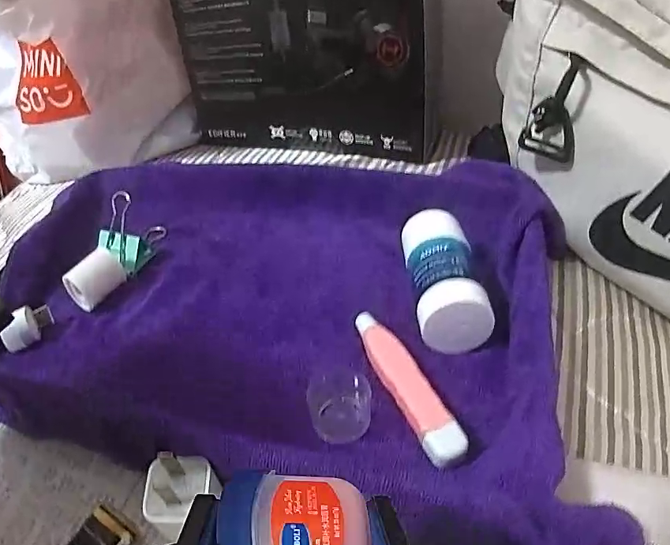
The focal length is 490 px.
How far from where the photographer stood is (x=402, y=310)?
0.845 ft

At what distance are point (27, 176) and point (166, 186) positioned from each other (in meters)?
0.242

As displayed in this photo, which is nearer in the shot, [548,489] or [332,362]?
[548,489]

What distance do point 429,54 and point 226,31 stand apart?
16.3 centimetres

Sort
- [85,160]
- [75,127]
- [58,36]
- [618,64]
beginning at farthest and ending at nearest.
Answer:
[85,160], [75,127], [58,36], [618,64]

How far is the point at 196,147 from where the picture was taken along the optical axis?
0.458 meters

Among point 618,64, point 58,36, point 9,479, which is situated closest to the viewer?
point 9,479

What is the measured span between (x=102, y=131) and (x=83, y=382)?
0.858 feet

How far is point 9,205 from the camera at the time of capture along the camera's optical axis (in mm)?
439

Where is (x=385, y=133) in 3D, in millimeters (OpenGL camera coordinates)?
(42, 117, -391)

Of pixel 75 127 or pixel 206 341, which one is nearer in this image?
pixel 206 341

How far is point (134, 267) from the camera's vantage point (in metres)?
0.295

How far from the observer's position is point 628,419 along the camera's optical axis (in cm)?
20.3

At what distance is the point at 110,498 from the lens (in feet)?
0.606

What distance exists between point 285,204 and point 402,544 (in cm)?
26.7

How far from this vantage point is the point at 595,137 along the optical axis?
24.1 cm

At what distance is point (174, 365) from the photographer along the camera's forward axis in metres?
0.238

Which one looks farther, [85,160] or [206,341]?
[85,160]

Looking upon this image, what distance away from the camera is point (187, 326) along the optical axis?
10.21 inches

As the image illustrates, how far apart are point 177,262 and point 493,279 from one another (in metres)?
0.196

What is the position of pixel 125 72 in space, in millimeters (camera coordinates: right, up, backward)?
(-173, 184, -372)

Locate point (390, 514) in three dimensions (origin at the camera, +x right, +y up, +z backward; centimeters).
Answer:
(1.3, -5.4, -10.0)

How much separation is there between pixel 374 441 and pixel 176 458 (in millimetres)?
83
